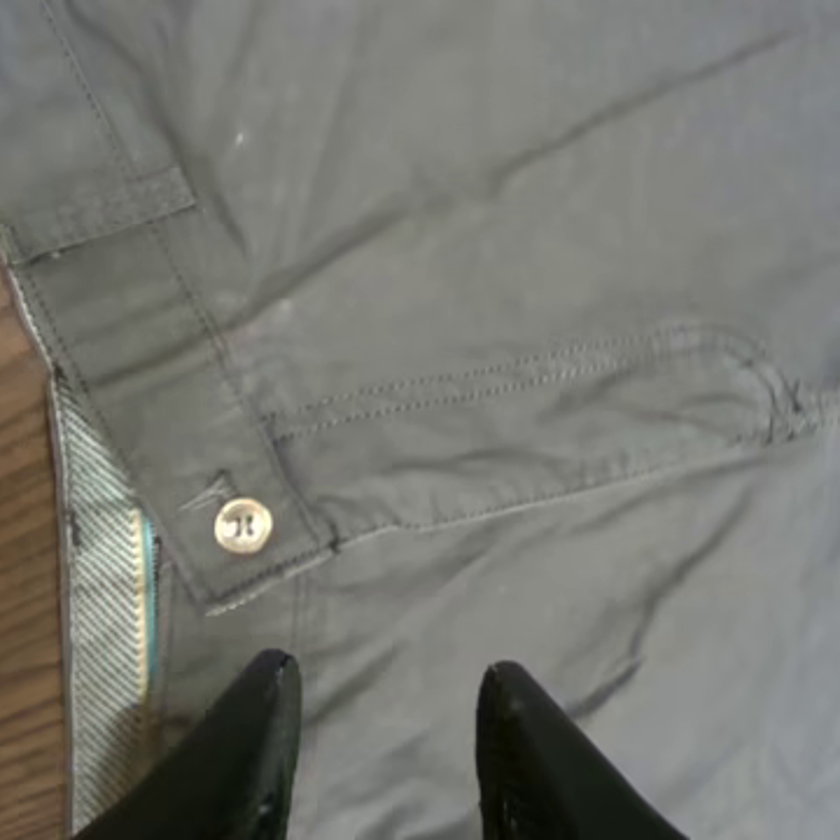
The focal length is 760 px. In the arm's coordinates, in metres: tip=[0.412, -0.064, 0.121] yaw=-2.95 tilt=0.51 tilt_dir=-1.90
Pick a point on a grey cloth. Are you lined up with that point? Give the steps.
Grey cloth: at (575, 290)
Spot straight below the gripper: (272, 531)
Offset right in the picture ≈ 0.097 m
Offset up in the picture ≈ 0.075 m
Picture right, in the arm's axes = (cos(yaw), sin(yaw)) = (cos(-2.95), sin(-2.95)) = (-0.982, -0.190)
Picture up, in the arm's axes = (-sin(yaw), cos(yaw)) = (0.190, -0.982)
Move = offset right · picture right + offset up · picture up = 0.097 · (-0.982, -0.190) + 0.075 · (0.190, -0.982) = (-0.081, -0.092) m
New position = tip + move = (0.412, -0.064) + (-0.081, -0.092) = (0.331, -0.156) m
Distance to move = √((-0.081)² + (-0.092)²) = 0.123 m
Lined up (within 0.02 m)? 0.123 ≥ 0.02, so no
